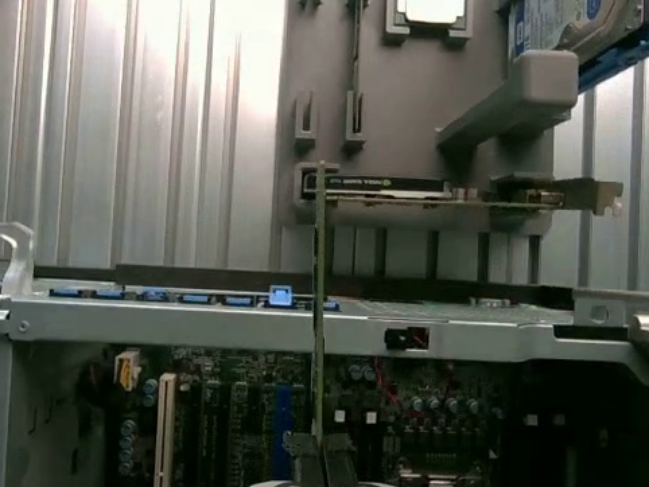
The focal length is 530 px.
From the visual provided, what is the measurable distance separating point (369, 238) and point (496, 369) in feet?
0.435

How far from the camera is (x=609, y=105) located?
43.2 cm

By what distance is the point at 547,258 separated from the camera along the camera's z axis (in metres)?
0.420

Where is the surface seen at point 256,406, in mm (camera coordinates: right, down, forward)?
(-48, 116, 372)

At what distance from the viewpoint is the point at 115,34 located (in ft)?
1.293

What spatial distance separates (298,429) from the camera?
37.5cm

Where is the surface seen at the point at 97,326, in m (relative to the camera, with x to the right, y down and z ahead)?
(-0.098, 0.036, 0.222)

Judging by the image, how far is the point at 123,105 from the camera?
1.286 ft

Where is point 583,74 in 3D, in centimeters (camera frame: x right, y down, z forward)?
(15.3, -10.0, 32.2)

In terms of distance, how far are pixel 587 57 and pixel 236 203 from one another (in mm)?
244

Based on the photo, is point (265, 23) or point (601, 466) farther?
point (265, 23)

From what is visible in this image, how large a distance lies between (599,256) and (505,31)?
18.9 cm

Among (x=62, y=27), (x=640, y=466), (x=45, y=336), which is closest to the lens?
(x=45, y=336)

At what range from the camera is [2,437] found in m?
0.221

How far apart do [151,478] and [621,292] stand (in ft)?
1.073

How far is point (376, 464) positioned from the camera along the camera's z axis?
14.89 inches

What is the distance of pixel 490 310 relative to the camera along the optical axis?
324 mm

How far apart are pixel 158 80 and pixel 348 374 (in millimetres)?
261

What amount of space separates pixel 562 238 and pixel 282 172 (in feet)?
0.733

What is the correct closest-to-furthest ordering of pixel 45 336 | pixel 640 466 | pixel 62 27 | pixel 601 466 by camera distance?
pixel 45 336 → pixel 640 466 → pixel 601 466 → pixel 62 27

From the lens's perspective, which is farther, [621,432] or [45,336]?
[621,432]

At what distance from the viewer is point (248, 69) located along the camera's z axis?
402 millimetres

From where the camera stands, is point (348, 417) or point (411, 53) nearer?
point (348, 417)
